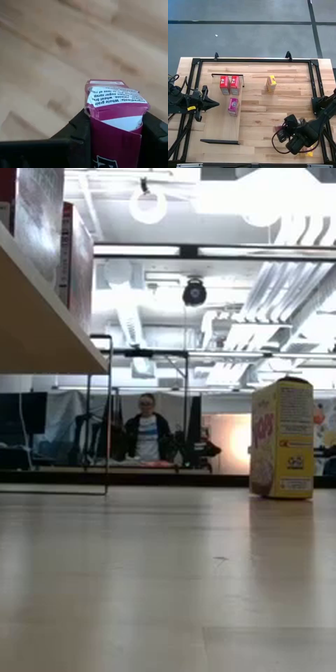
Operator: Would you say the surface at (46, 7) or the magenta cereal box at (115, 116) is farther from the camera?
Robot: the surface at (46, 7)
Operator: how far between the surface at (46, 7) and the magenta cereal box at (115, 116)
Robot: roughly 300 mm
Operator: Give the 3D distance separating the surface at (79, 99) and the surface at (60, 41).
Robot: roughly 115 mm
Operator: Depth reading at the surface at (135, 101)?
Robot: roughly 83 mm
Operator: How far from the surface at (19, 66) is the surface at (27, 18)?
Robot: roughly 99 mm
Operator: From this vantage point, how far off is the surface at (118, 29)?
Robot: roughly 265 mm
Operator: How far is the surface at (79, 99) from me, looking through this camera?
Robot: roughly 264 mm
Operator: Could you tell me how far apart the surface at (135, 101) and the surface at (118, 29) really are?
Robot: roughly 213 mm
